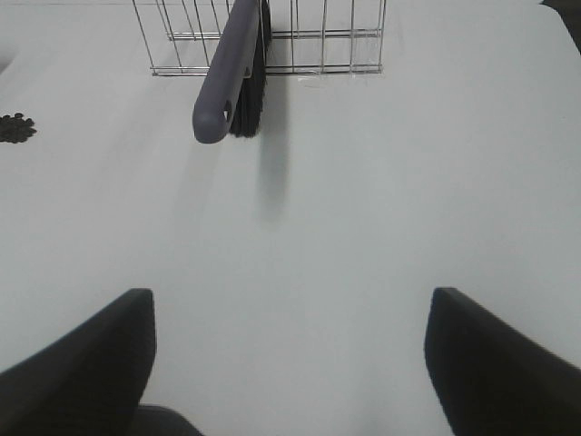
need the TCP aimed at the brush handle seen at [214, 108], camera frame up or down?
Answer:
Up.
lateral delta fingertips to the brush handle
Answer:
Left: 5.4 cm.
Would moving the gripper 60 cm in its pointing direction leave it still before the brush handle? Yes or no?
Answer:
No.
